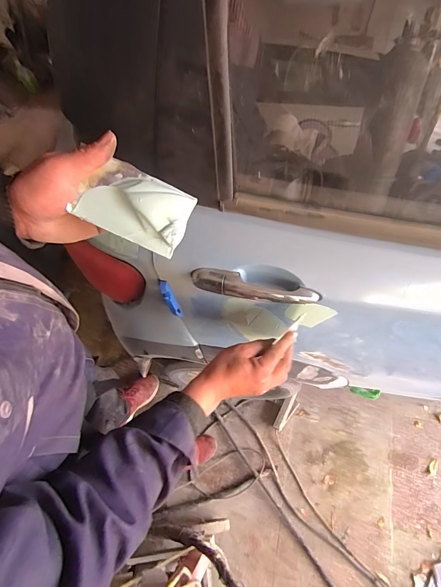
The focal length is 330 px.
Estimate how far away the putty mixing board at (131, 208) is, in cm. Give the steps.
Edges: (87, 182), (185, 231)
Physical size ≈ 12.0 cm
Size in pixels = √((185 - 87)² + (231 - 182)²) = 110 px
Depth = focal length · physical size / size in pixels = 330 · 12.0 / 110 = 36.0 cm
